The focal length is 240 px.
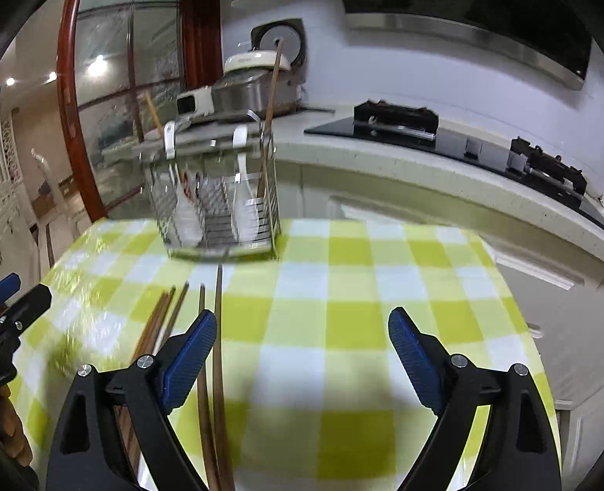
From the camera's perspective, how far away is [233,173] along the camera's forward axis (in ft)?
0.720

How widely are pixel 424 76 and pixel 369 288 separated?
826 mm

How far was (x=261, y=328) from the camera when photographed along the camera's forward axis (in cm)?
21.4

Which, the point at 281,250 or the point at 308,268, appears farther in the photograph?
the point at 281,250

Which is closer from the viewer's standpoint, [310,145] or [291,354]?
[291,354]

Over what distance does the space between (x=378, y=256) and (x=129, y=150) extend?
209.9 cm

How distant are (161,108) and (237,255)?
1113 mm

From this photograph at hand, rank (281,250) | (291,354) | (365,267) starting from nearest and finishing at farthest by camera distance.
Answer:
(291,354)
(365,267)
(281,250)

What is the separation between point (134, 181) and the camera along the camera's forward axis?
1.962 meters

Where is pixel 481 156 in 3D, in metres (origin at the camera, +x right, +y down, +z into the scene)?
(0.358, -0.181, 0.356)

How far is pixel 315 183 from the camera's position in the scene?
1.498 ft

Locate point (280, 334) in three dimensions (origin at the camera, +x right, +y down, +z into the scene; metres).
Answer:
(-0.020, 0.081, 0.208)

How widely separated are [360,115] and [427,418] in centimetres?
59.5

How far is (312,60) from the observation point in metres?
0.769

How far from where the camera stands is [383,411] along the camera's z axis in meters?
0.143

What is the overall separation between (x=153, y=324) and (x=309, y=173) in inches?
14.54

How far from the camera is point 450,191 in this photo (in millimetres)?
305

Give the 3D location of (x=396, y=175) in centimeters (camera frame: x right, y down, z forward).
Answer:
(14.6, -10.9, 33.9)

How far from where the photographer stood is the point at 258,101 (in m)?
0.653

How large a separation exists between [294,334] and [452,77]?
0.923 metres

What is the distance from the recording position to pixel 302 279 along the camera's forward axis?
265mm

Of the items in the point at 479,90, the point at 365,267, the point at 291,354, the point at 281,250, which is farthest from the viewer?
the point at 479,90

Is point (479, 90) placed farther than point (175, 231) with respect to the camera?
Yes
